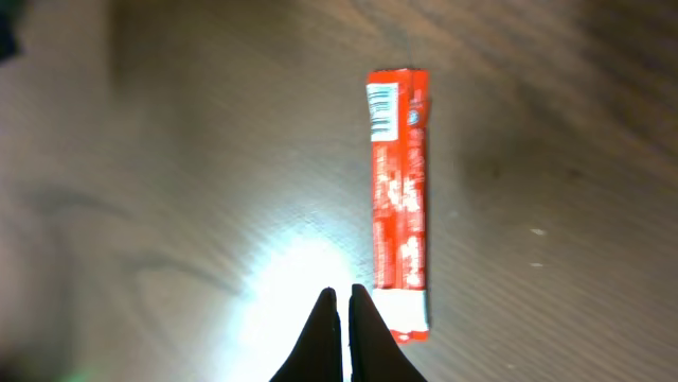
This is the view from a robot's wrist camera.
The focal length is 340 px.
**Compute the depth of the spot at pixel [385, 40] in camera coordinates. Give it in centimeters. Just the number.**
19.6

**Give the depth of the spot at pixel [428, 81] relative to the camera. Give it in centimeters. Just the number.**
19.1

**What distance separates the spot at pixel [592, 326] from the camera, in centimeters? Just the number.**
17.8

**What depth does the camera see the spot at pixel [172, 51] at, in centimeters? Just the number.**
22.9

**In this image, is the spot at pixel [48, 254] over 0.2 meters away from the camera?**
yes

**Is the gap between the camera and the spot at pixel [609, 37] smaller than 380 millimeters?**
yes

